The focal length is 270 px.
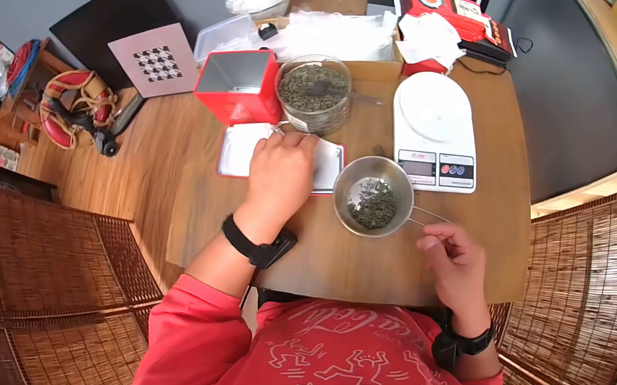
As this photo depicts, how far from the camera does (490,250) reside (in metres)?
0.368

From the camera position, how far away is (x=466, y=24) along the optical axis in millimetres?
370

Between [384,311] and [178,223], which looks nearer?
[384,311]

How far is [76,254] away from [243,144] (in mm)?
913

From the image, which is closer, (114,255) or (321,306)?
(321,306)

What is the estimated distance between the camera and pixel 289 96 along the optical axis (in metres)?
0.400

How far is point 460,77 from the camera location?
17.61 inches

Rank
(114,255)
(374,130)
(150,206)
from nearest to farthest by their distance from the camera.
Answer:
(374,130) < (114,255) < (150,206)

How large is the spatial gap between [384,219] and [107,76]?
1936 millimetres

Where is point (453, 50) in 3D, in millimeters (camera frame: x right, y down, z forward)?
(270, -250, 379)

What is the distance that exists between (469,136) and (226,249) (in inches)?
16.85

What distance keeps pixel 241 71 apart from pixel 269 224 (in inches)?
12.61

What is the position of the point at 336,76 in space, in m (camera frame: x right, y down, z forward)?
(0.049, -0.196, 0.417)

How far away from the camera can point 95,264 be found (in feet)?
2.620

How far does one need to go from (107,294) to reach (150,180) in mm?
734

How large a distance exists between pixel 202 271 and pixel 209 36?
484 millimetres

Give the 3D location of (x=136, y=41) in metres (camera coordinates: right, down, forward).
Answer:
(-0.866, -0.753, 0.964)

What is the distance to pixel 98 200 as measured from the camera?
1296 mm

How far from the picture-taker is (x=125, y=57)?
1.040 metres

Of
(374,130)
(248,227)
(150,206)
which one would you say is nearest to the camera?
(248,227)

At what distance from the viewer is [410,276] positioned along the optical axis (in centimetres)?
39.8

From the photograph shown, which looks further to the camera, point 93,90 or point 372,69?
point 93,90

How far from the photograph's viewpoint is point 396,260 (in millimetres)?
407
